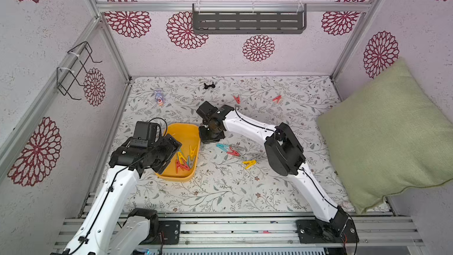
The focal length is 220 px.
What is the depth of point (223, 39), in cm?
110.6
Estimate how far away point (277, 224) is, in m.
0.785
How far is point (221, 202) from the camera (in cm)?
82.4
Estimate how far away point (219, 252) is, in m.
0.723
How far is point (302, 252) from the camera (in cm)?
72.3
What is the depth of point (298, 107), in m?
1.110
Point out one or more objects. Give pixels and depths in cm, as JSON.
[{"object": "green pillow", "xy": [389, 133], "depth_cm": 70.7}, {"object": "yellow clothespin", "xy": [249, 163], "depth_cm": 91.3}]
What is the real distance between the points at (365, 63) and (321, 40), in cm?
23.0
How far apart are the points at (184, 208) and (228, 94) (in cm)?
57.8
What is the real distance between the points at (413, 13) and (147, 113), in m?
1.158
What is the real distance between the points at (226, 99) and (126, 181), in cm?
72.0
